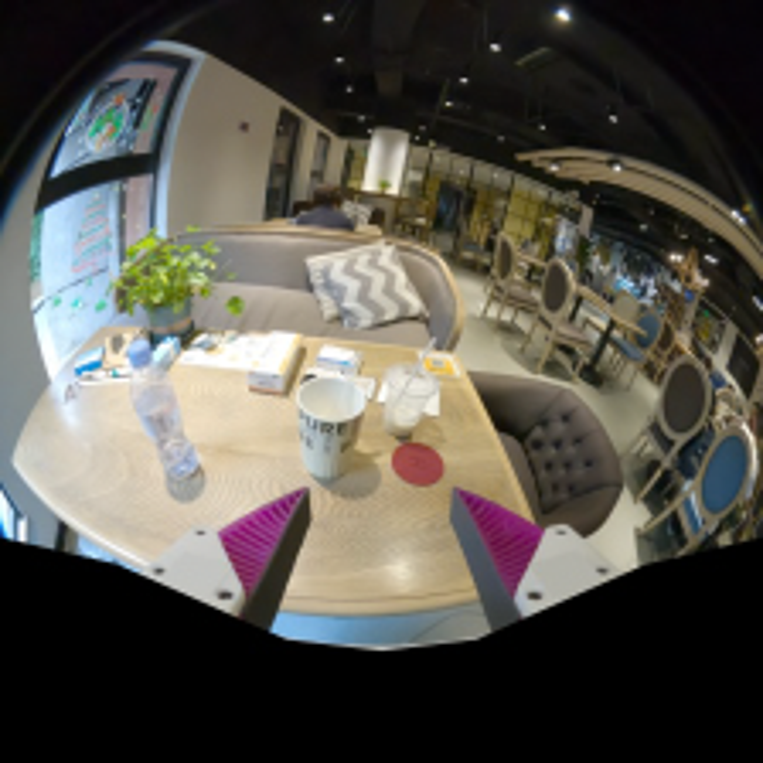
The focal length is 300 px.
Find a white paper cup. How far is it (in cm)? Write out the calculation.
Position in the image: (332, 410)
Edges: (332, 379), (332, 478)
Span in the image = 478 - 379 = 99 px
Real span ~ 14.3 cm
Depth = focal length * real span / span in the image = 300 * 14.3 / 99 = 43.3 cm
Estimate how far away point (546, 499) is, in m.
0.742
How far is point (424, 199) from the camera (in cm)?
522.9
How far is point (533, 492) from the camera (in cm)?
79.5
